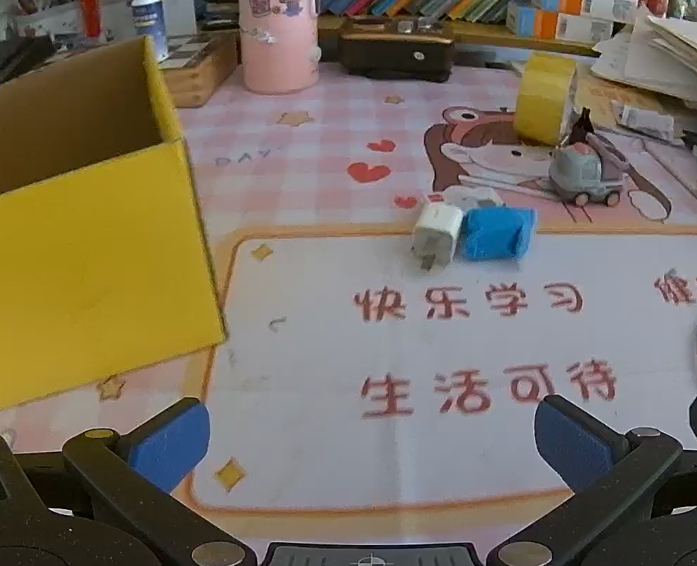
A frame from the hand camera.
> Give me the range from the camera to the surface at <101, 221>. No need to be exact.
Estimated at 20 cm.
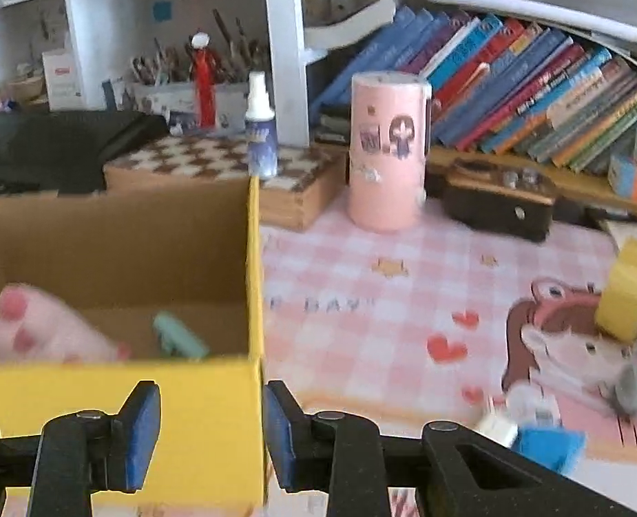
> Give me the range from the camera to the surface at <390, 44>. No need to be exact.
Estimated at 66 cm.
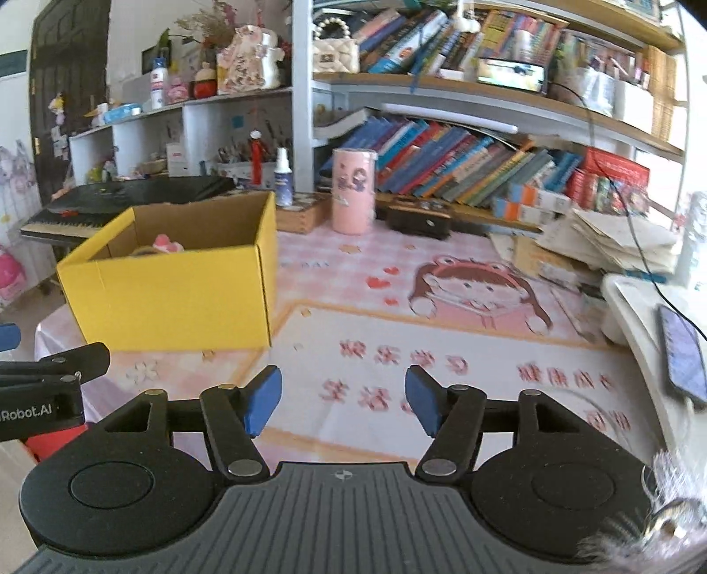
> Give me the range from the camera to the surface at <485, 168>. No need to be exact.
Estimated at 68 cm.
